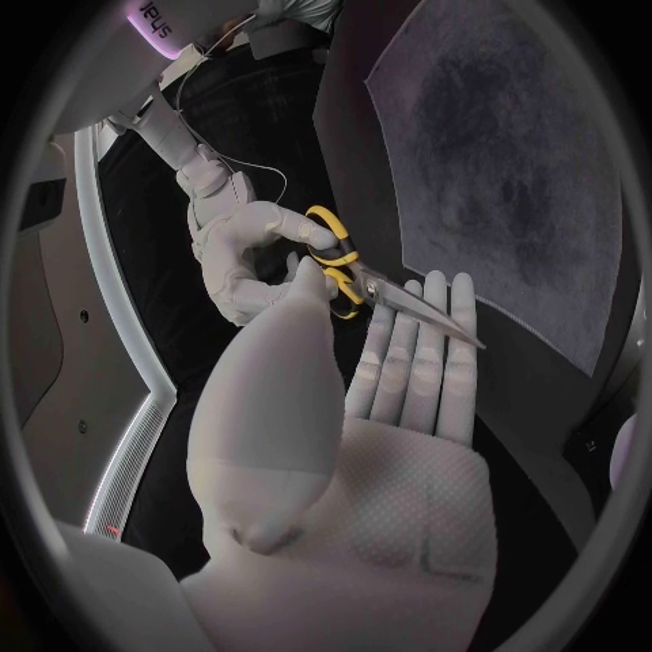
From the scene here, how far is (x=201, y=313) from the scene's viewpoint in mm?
1209

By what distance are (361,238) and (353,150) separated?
8.40 inches

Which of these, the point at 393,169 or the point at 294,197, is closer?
the point at 393,169

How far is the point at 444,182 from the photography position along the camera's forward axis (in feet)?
0.576

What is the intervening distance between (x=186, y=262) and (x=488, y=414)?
1564mm

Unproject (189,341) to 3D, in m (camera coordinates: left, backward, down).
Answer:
(1.141, -1.260, 0.094)

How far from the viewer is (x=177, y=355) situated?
1268mm

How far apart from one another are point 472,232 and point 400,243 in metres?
0.182

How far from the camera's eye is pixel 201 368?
1369 millimetres

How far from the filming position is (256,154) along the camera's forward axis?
2.831 feet

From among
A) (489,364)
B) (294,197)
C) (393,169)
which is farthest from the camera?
(294,197)

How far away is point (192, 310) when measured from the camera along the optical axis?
1.179m

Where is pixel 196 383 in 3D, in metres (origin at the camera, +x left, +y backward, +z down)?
(1.127, -1.307, 0.386)

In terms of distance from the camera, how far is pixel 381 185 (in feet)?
1.072

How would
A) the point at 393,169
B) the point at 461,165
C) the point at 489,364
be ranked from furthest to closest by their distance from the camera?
1. the point at 393,169
2. the point at 489,364
3. the point at 461,165

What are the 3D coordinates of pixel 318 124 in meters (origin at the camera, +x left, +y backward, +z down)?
(0.036, -0.514, -0.591)

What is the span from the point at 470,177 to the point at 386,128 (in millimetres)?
177

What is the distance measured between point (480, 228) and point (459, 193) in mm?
41

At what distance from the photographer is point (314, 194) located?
103.2cm

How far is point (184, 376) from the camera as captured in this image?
4.433 ft

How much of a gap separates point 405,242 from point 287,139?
39.97 inches

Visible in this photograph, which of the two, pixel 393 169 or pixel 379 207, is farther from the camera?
pixel 379 207

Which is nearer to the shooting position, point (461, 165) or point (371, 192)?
point (461, 165)
